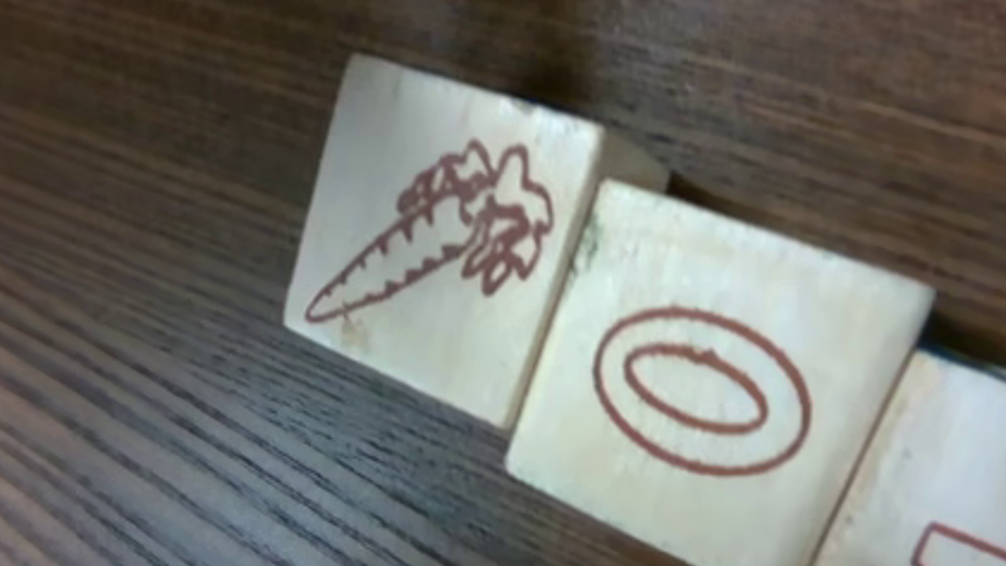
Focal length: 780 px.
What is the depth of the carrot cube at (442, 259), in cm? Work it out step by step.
Real size ≈ 3.0 cm
Endpoints: (388, 377), (516, 102)
Size in the image = √((516 - 388)² + (377 - 102)²) = 303 px
Distance from the camera = focal length × real size / size in the image = 780 × 3.0 / 303 = 7.7 cm
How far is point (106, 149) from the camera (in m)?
0.133
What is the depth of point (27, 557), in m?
0.154
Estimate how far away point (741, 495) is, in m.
0.067
